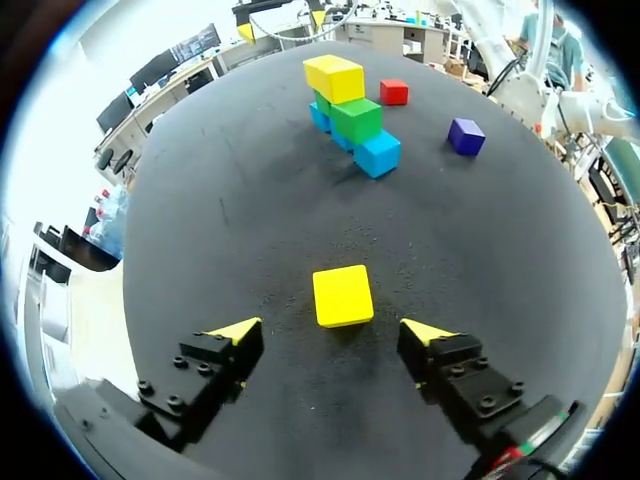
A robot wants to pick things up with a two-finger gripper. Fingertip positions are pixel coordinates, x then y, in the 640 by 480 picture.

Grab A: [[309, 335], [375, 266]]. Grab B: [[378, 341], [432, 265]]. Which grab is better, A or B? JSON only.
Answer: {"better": "A", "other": "slips"}

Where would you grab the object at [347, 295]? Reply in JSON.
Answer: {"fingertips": [[305, 306], [384, 296]]}

